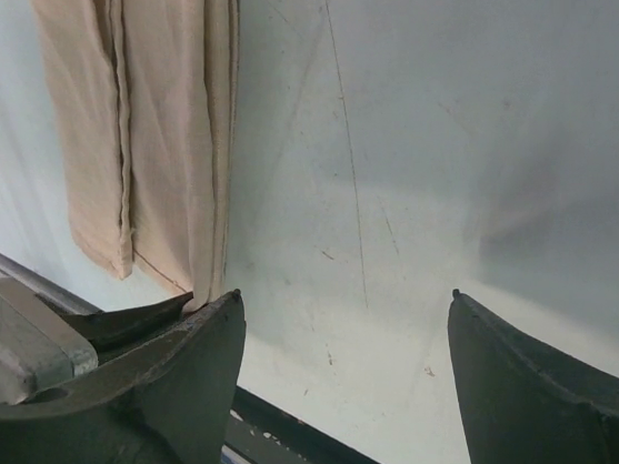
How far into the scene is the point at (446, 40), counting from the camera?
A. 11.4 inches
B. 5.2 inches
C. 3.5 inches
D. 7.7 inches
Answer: B
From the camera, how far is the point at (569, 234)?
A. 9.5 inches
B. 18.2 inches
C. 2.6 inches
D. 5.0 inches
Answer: D
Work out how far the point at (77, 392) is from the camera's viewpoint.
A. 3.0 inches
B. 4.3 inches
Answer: A
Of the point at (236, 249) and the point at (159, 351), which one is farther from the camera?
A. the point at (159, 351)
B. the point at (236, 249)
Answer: B
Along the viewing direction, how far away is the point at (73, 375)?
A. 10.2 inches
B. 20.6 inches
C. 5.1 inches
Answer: C
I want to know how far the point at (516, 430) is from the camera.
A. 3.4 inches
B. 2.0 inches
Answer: A
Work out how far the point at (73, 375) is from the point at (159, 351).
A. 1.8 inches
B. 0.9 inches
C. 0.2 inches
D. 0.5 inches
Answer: A
